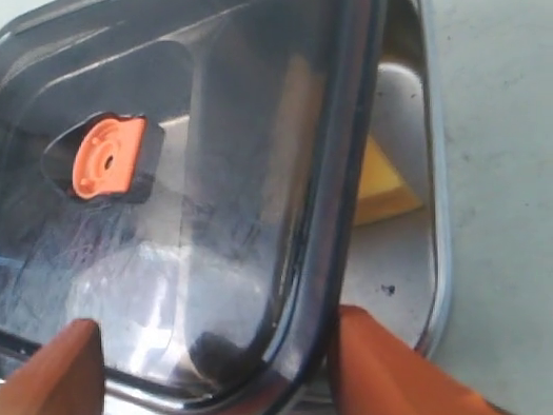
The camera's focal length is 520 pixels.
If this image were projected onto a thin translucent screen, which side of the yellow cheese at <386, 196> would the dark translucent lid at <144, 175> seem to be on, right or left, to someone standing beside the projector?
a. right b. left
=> b. left
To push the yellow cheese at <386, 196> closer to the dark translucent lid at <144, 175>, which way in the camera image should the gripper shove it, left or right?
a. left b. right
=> a. left
